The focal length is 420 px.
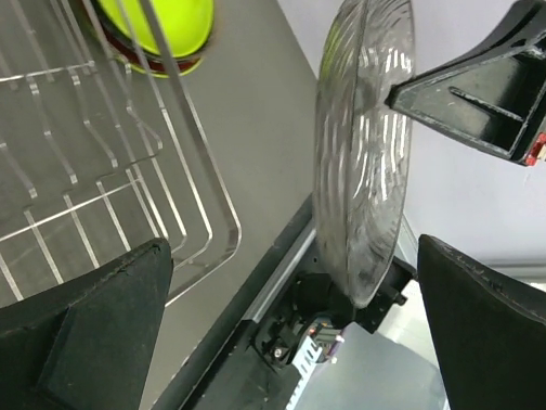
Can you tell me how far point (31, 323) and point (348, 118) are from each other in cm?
10.7

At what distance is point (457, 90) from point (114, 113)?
30.6 centimetres

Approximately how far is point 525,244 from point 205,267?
0.560 metres

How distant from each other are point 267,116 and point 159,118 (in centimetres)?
16.6

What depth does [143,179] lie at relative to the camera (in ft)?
1.389

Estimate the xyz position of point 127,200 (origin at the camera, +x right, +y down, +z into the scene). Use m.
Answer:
(-0.138, -0.005, 0.408)

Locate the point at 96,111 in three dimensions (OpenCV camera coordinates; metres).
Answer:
(-0.163, -0.087, 0.394)

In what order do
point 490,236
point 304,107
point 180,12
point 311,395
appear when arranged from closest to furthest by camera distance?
point 180,12 < point 311,395 < point 304,107 < point 490,236

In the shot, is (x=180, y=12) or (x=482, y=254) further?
(x=482, y=254)

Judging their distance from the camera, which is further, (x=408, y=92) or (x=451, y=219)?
(x=451, y=219)

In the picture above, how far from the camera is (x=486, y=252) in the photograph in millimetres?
755

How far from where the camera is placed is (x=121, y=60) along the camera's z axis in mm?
405

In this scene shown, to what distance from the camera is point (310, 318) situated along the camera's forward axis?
0.524m

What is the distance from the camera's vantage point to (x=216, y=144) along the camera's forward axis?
19.48 inches

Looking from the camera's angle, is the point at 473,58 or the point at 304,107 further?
the point at 304,107

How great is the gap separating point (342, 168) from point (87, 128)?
309 mm

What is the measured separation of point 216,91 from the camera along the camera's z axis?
50.3 centimetres

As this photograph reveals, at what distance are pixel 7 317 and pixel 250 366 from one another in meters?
0.445

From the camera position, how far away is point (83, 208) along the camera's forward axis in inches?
14.84

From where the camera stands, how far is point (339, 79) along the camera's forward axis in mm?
143

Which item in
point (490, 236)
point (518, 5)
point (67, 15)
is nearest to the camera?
point (518, 5)

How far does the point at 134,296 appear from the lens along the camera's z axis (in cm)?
11.8

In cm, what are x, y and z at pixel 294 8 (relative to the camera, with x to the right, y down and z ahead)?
(3.2, -29.6, 62.5)
